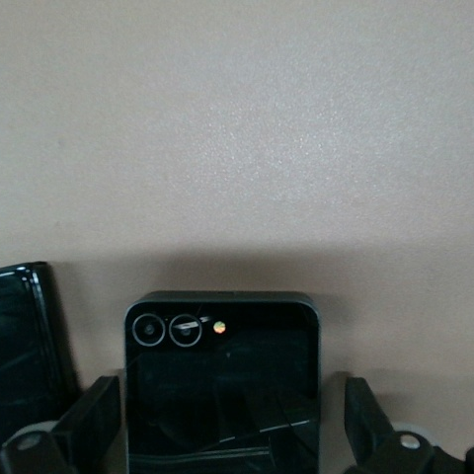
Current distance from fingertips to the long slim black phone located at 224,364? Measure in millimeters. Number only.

35

